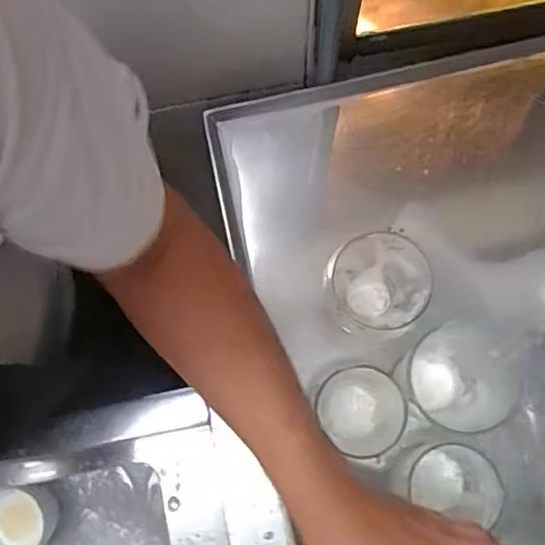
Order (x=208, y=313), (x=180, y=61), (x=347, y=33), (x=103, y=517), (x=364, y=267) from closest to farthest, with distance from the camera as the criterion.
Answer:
(x=208, y=313) → (x=364, y=267) → (x=347, y=33) → (x=180, y=61) → (x=103, y=517)

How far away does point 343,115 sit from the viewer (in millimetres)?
645

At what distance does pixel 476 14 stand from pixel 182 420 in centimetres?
54.6

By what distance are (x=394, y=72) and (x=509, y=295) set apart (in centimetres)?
27.9

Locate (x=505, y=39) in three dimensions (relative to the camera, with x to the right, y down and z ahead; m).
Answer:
(0.265, -0.265, 0.646)

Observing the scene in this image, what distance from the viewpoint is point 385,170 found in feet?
2.119

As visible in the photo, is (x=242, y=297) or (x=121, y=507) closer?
(x=242, y=297)

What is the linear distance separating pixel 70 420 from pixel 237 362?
0.238m

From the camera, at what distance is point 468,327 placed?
549 millimetres

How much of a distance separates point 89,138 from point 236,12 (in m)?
0.385

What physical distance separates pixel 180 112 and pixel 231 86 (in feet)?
0.239

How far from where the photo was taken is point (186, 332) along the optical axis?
403 mm

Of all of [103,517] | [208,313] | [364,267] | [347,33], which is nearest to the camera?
[208,313]

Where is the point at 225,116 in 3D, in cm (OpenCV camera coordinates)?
(-5.4, -17.7, 64.5)

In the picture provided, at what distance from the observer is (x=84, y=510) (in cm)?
92.8

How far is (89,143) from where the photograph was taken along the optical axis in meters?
0.293

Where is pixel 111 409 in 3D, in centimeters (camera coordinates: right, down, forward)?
(-15.8, 13.4, 55.6)

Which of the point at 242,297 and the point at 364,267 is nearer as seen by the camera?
the point at 242,297

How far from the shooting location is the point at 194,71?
2.256 feet

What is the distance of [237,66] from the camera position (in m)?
0.673

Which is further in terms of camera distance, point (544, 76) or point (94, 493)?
point (94, 493)

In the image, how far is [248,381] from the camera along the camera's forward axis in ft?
1.324

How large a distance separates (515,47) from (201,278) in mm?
483
